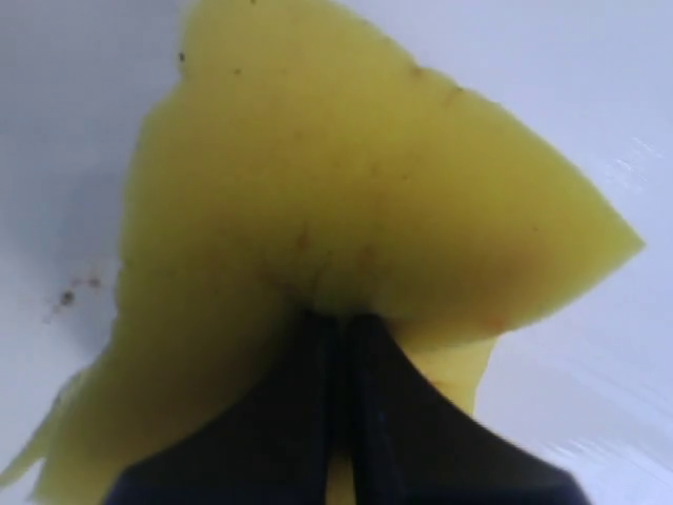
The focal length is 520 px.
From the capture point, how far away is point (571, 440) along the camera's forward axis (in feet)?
0.498

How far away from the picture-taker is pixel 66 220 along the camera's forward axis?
0.142m

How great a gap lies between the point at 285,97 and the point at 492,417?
4.18 inches

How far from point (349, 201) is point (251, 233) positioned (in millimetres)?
26

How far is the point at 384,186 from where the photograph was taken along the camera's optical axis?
0.427ft

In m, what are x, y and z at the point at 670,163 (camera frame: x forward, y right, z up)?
(0.151, 0.096, 0.020)

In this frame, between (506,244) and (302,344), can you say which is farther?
(506,244)

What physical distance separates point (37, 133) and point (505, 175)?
0.413 feet

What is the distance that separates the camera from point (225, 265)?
0.428 feet

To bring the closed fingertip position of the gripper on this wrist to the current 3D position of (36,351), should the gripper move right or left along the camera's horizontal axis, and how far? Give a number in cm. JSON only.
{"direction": "left", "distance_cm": 8.3}

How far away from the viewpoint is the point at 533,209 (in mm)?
141

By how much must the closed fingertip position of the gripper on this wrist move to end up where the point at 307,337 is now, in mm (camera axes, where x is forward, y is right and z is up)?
(-18, -7, 13)

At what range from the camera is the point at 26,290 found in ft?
0.467

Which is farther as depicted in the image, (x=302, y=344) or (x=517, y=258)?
(x=517, y=258)

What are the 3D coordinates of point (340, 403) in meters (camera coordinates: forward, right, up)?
(0.113, 0.001, -0.037)

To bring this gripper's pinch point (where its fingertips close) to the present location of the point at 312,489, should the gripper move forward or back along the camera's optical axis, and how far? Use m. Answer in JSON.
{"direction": "back", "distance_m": 0.069}

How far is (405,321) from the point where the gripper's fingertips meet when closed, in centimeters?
2.5

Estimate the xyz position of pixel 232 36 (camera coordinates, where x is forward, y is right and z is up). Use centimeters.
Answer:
(12.6, -2.5, 4.7)

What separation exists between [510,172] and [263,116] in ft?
0.220

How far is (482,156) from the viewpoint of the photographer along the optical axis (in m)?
0.137

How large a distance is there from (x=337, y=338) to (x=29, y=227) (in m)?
0.092

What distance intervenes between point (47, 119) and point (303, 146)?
0.071 m

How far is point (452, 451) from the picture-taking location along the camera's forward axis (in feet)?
0.204

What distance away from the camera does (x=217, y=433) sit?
0.219 feet

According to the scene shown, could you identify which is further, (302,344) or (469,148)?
(469,148)
